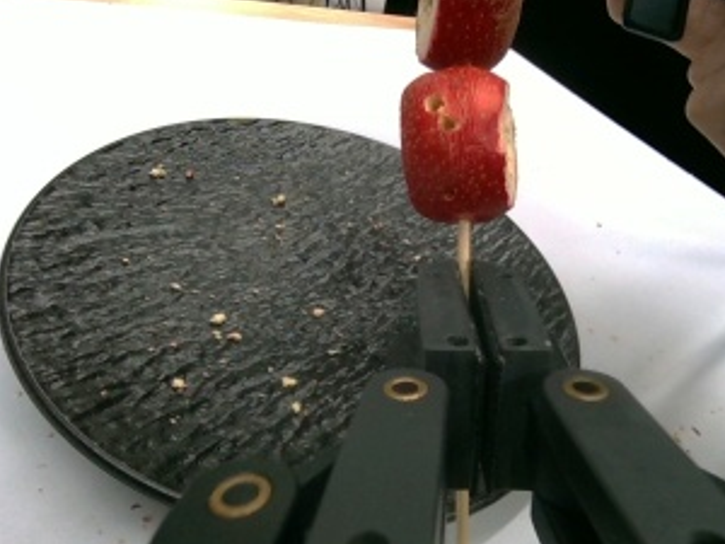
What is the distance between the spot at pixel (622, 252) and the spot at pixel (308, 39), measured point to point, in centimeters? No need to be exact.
Approximately 29 cm.

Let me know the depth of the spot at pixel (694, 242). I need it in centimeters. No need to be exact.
Somewhere near 35 cm.

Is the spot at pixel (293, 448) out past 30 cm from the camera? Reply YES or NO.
NO

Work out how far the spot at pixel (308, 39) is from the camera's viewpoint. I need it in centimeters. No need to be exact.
The camera is 43 cm from the spot at pixel (308, 39).

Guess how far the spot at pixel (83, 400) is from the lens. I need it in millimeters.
Maybe 143 mm.

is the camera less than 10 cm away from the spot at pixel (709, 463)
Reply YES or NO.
NO

